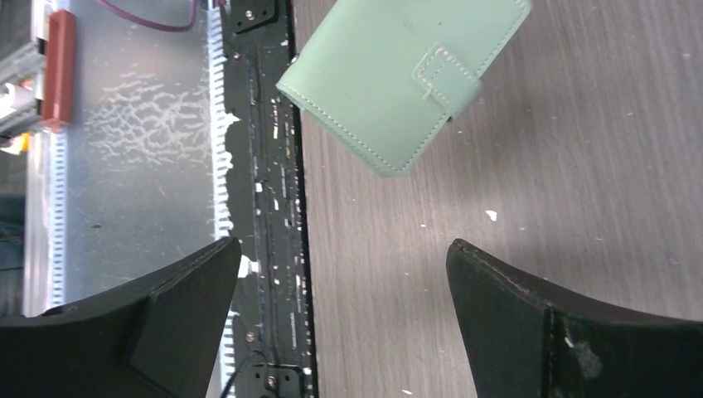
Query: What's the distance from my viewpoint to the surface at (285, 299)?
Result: Around 40 centimeters.
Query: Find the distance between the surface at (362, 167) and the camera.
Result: Around 38 centimeters.
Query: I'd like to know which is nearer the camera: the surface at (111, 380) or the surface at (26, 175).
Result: The surface at (111, 380).
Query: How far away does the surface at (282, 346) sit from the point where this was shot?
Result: Around 40 centimeters.
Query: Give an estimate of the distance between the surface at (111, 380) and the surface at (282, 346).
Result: Around 35 centimeters.
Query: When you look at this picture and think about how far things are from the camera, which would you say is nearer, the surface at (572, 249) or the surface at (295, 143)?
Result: The surface at (572, 249).
